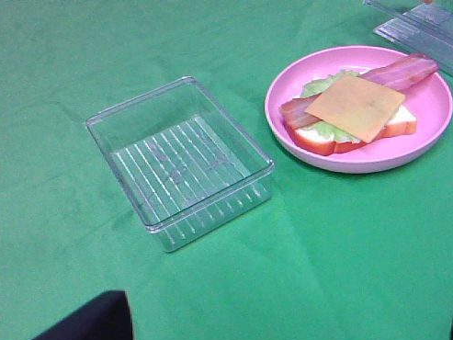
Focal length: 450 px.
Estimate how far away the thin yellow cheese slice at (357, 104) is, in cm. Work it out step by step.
Actual size ≈ 8.0 cm
Edge pixels: (327, 89), (388, 120)
Size in pixels = sqrt((388 - 327)^2 + (120 - 89)^2) = 68 px
Distance = focal length * actual size / size in pixels = 450 * 8.0 / 68 = 52.9 cm
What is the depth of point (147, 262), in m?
0.432
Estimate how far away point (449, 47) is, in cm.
57.3
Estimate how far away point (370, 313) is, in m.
0.382
